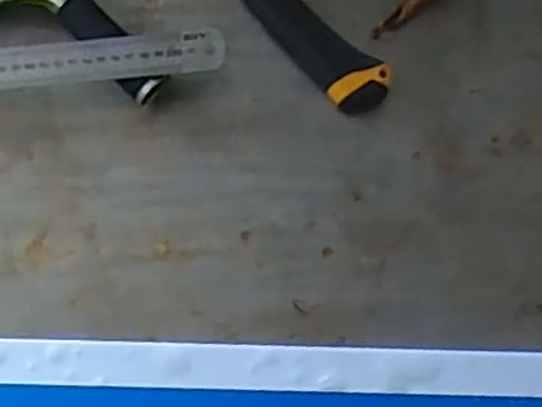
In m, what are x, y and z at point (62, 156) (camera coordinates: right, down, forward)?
(-0.149, -0.034, 0.565)

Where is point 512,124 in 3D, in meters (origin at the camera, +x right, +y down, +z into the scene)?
(0.169, -0.055, 0.575)

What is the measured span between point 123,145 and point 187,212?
6.7cm

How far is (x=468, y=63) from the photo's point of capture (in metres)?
0.575

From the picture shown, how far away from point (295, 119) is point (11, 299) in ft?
0.774

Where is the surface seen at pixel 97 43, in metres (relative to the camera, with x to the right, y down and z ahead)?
(-0.118, -0.109, 0.543)

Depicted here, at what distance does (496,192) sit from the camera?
0.567 metres

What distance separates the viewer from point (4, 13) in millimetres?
570

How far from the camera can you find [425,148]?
22.50 inches

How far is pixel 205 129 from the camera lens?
573 mm

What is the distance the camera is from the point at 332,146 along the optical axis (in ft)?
1.879

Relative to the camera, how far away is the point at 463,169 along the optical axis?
569mm

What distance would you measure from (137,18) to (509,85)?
268mm

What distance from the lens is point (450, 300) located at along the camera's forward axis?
54.8cm

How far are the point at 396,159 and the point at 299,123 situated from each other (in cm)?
7.3

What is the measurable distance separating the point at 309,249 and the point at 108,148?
159 millimetres

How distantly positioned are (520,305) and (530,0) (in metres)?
0.216

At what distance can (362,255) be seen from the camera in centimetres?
55.8
